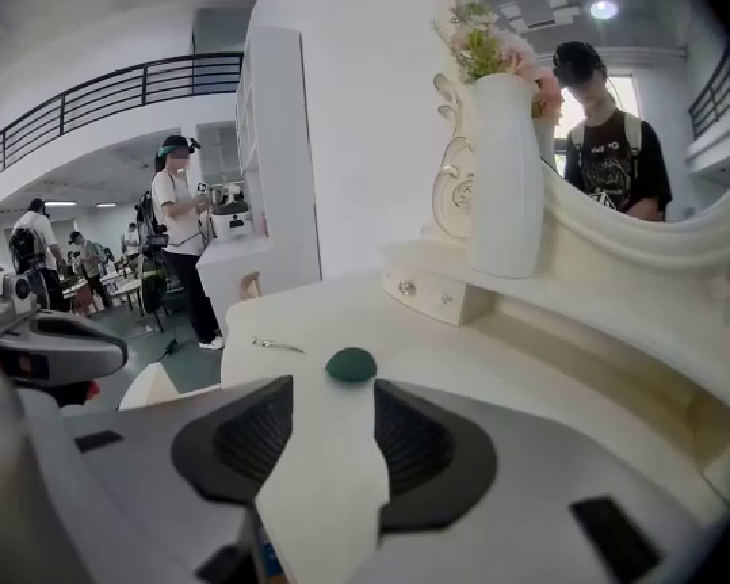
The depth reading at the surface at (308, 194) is ninety-one centimetres.
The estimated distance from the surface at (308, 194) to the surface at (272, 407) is one hundred one centimetres.
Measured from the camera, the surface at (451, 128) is thirty centimetres away.
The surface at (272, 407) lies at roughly eight centimetres from the camera.
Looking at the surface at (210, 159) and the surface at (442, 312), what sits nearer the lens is the surface at (442, 312).
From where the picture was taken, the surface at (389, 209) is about fifty-three centimetres away.
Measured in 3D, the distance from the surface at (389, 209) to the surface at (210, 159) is three hundred sixty centimetres.
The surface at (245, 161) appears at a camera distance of one hundred eight centimetres.
